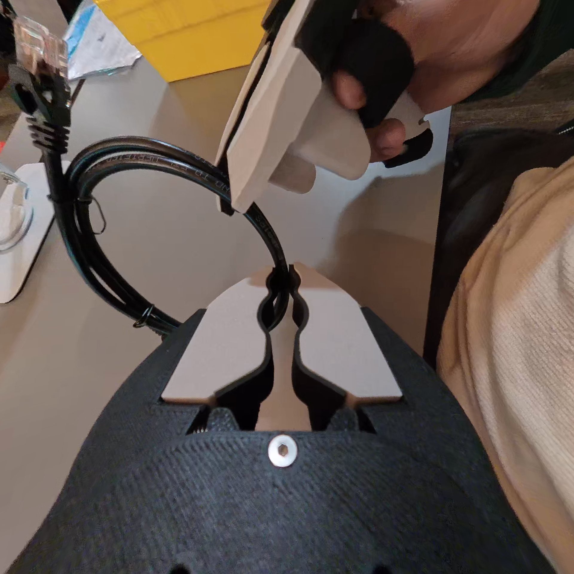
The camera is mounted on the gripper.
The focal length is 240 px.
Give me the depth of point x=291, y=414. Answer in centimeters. Roughly 17.6 centimeters.
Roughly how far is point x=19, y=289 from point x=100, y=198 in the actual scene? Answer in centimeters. Looks like 16.3 centimeters.
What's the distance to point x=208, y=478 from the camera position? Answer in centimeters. It's 4.6 centimeters away.
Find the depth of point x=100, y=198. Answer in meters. Roughly 0.324 meters.
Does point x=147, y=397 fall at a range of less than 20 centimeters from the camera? yes
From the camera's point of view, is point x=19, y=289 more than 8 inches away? yes
